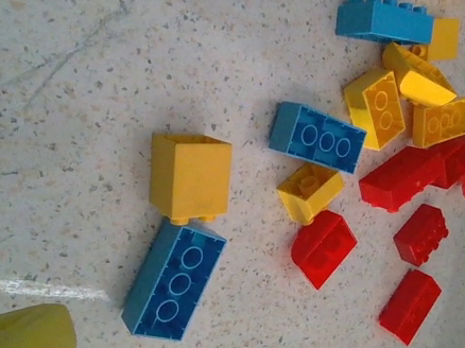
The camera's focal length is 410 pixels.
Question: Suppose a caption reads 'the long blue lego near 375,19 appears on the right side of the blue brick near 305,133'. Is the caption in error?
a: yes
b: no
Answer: b: no

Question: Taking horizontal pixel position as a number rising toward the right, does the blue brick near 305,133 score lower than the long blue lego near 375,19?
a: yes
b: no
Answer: a: yes

